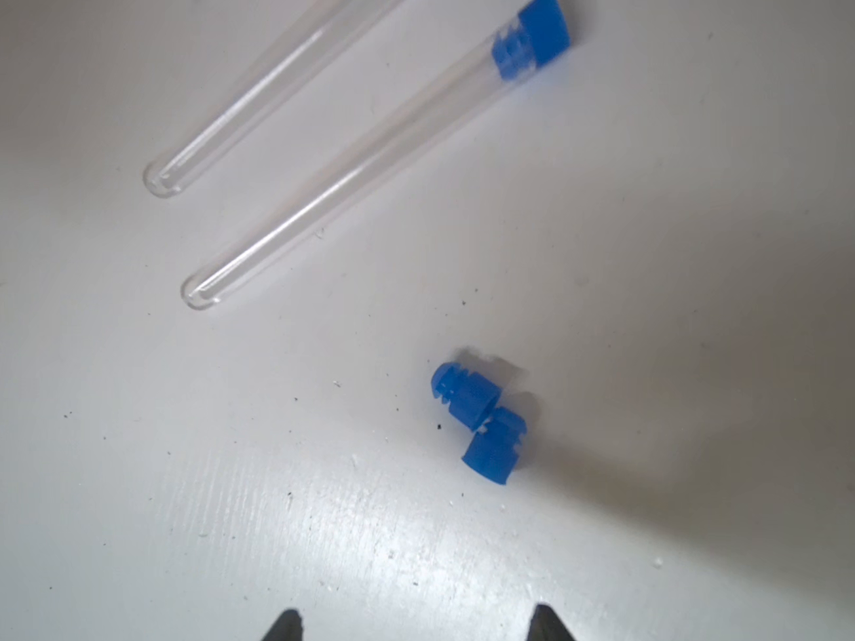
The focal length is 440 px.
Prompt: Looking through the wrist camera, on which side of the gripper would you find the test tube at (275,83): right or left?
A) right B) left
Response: B)

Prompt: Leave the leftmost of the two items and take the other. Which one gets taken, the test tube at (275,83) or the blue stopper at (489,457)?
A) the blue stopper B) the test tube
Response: A)

